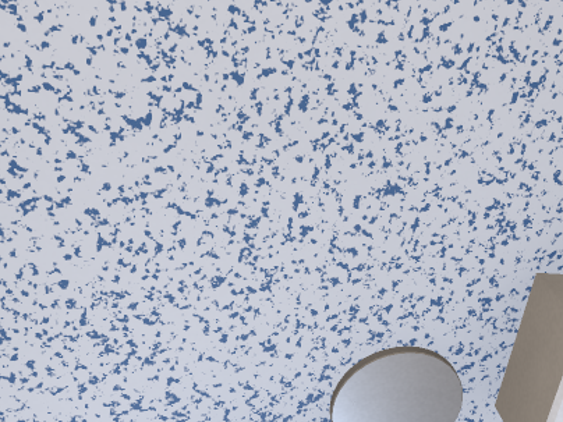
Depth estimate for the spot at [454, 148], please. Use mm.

113 mm.

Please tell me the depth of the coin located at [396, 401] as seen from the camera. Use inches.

5 in.

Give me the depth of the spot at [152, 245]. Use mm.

114 mm.

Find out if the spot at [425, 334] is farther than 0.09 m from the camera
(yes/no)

Yes.

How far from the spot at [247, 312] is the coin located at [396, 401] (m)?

0.03 m.

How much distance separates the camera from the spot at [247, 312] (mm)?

121 mm.

